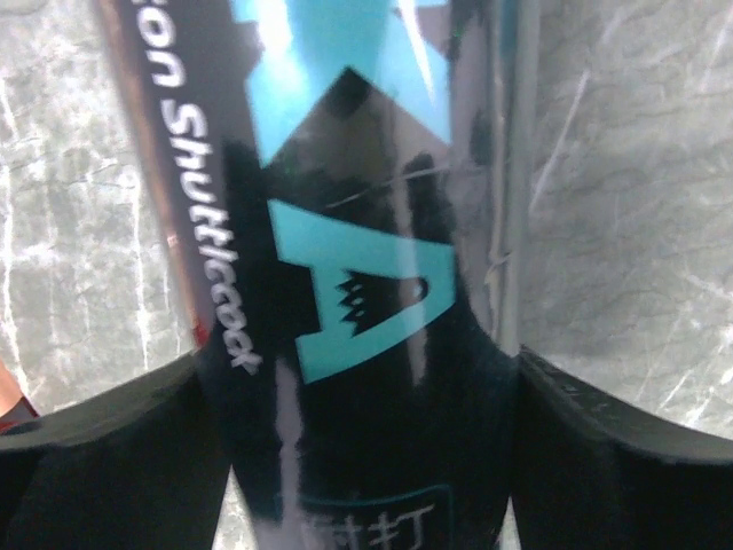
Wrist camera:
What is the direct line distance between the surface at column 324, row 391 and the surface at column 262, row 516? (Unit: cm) approximately 3.5 centimeters
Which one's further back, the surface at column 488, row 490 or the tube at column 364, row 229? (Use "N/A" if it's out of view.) the surface at column 488, row 490
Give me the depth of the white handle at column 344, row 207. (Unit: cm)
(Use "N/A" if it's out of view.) N/A
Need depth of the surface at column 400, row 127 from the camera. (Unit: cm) approximately 6.5 centimeters
